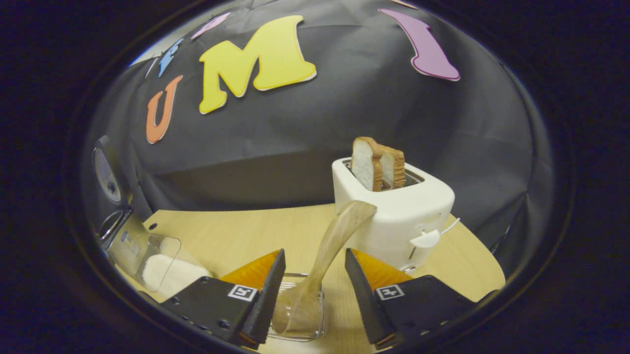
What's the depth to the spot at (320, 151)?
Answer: Roughly 349 millimeters.
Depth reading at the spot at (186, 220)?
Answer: Roughly 423 millimeters.
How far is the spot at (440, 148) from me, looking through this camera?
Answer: Roughly 293 millimeters.
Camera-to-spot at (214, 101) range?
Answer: Roughly 318 millimeters.
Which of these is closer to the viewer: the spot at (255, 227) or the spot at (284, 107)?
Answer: The spot at (284, 107).
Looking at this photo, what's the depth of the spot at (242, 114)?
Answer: Roughly 330 millimeters.
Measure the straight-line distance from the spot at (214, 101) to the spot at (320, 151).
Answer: Roughly 343 millimeters.
